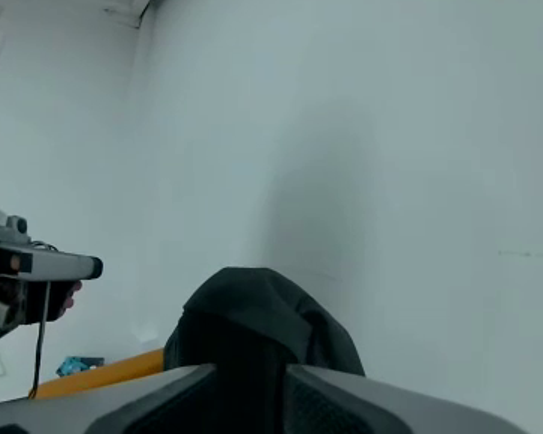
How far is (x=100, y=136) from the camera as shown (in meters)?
1.07

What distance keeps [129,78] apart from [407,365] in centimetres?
183.9

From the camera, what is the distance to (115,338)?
1.03 m

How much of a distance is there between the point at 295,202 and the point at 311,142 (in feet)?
0.46

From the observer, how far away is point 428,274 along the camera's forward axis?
0.33 metres

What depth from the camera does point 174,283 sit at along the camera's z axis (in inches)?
33.82

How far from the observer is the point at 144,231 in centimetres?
99.2

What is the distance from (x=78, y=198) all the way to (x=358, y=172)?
1.31 m

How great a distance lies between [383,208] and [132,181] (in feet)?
3.90

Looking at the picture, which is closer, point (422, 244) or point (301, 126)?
point (422, 244)

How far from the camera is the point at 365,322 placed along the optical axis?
396 millimetres

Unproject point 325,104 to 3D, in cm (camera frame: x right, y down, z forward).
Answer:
(11.9, -25.0, 47.6)

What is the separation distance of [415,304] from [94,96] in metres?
1.69

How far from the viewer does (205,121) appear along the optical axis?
0.74 meters

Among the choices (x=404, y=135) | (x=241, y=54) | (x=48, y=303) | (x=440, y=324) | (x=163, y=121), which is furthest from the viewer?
(x=163, y=121)

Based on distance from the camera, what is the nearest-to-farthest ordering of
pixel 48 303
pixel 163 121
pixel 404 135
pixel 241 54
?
1. pixel 48 303
2. pixel 404 135
3. pixel 241 54
4. pixel 163 121

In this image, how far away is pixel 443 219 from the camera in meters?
0.32

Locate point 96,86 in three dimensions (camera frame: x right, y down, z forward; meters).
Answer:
(-1.010, -0.810, 1.045)

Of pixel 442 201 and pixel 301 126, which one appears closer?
pixel 442 201

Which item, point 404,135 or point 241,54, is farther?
point 241,54

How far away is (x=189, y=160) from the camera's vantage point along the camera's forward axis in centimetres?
79.2

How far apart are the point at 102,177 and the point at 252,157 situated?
1005 millimetres

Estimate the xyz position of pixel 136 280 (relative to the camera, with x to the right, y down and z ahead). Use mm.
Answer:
(-727, 332, 1065)
